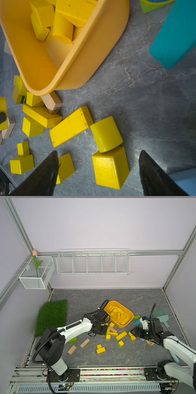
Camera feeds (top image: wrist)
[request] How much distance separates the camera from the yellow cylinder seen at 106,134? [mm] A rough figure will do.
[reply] 122 millimetres
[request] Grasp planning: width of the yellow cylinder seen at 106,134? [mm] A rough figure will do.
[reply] 29 millimetres
